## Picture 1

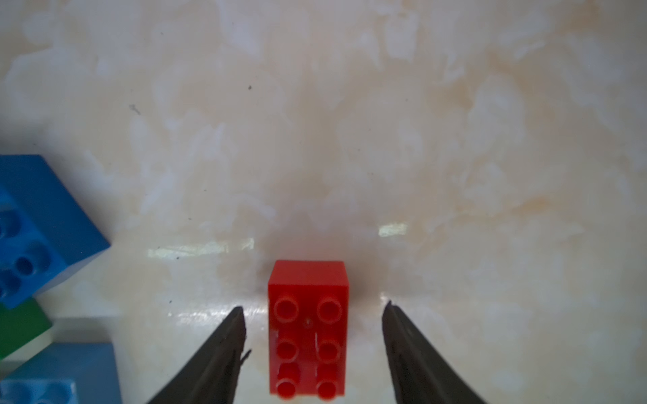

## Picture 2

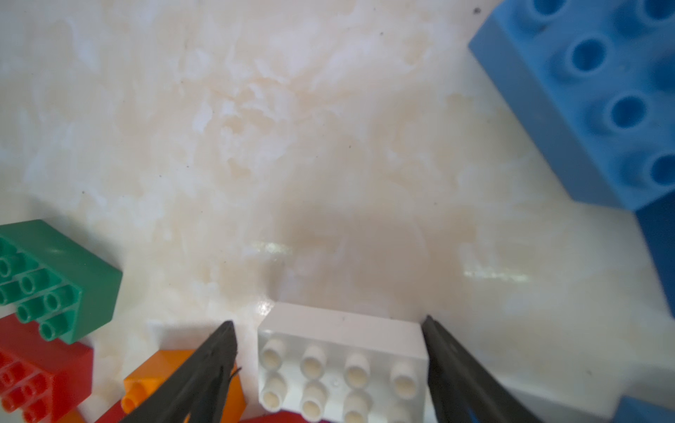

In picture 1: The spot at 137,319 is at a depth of 11.0 centimeters.
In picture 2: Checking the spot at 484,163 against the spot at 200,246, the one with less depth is the spot at 484,163.
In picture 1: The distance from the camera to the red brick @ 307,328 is 8.3 centimeters.
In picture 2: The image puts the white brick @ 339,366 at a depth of 8.5 centimeters.
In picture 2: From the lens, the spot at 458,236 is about 9.2 centimeters away.
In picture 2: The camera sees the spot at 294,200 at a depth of 10.4 centimeters.
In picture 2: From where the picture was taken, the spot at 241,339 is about 11.9 centimeters away.
